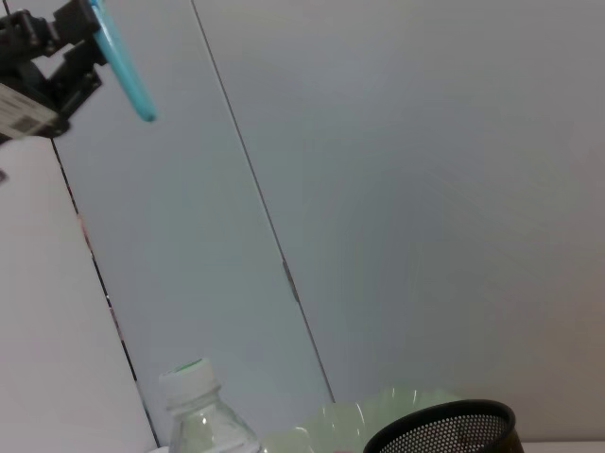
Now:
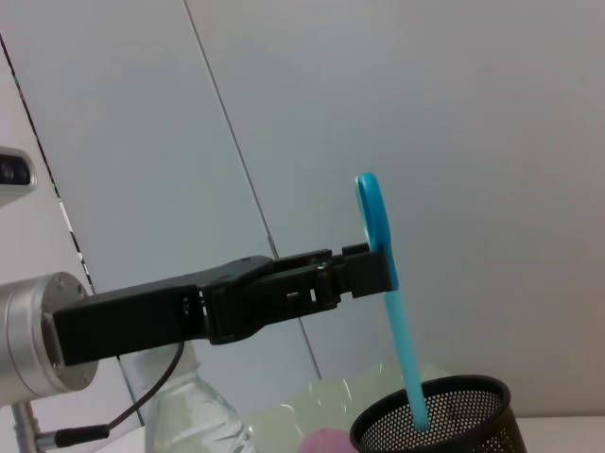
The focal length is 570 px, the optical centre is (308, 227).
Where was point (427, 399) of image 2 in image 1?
[437, 423]
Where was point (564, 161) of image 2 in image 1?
[569, 193]
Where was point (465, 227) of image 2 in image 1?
[474, 255]
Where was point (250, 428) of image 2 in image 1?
[265, 450]
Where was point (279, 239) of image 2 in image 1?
[292, 262]
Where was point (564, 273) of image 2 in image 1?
[571, 300]
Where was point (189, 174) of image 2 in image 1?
[207, 201]
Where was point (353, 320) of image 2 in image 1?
[365, 344]
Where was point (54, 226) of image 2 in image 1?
[76, 250]
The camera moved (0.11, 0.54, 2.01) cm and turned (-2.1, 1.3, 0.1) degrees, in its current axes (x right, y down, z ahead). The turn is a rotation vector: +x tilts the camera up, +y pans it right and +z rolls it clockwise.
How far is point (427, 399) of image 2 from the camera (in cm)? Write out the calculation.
Same point in image 1: (437, 423)
Lens distortion: small
Without the rotation = (437, 423) rotated by (2.1, -1.3, -0.1) degrees = (422, 399)
Disparity in x = 422 - 427 = -5 px, too small to triangulate
Estimated depth ~ 33.2 cm
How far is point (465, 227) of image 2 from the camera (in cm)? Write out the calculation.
Same point in image 1: (474, 255)
Lens distortion: small
Without the rotation = (474, 255) rotated by (2.1, -1.3, -0.1) degrees = (460, 234)
Disparity in y = 234 - 227 = 7 px, too small to triangulate
Estimated depth ~ 47.2 cm
